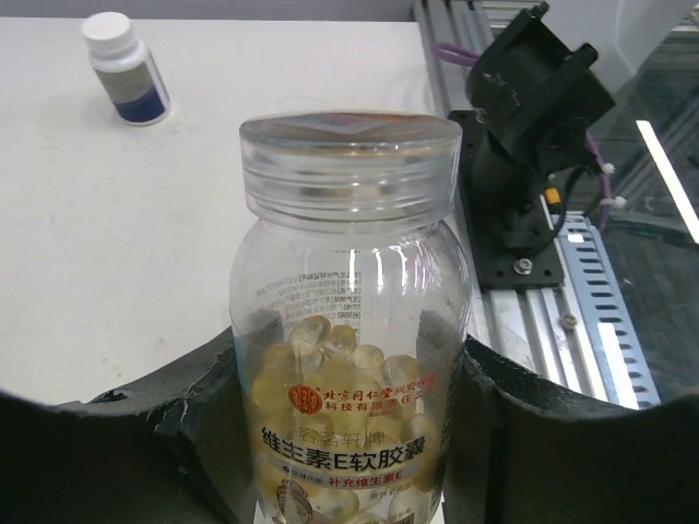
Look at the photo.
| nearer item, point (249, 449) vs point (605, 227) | point (249, 449) |
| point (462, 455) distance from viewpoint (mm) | 96 |
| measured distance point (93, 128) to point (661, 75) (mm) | 614 |
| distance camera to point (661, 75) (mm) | 483 |
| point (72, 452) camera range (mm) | 48 |
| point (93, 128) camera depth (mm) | 413 |
